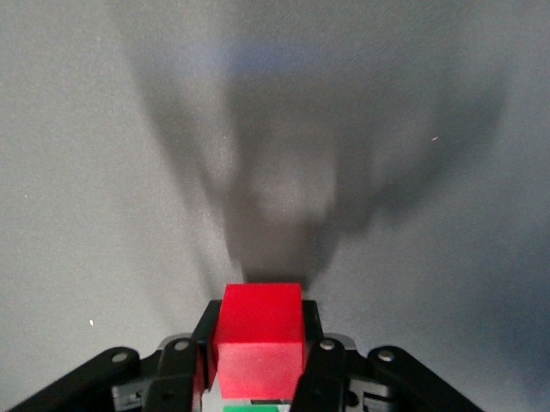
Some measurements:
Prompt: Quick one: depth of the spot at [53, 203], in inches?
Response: 5.9 inches, roughly.

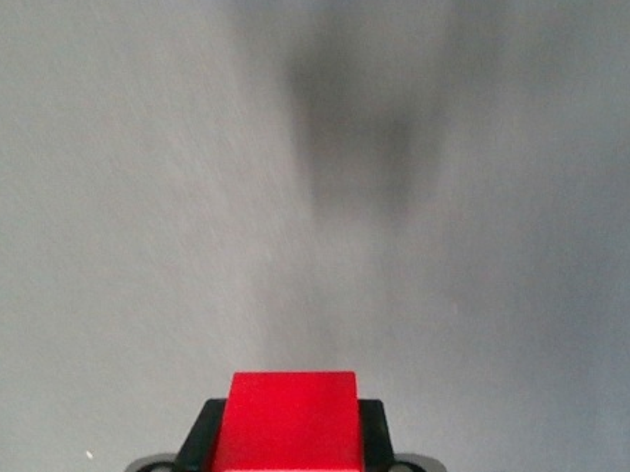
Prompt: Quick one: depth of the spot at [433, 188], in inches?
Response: 8.0 inches, roughly.

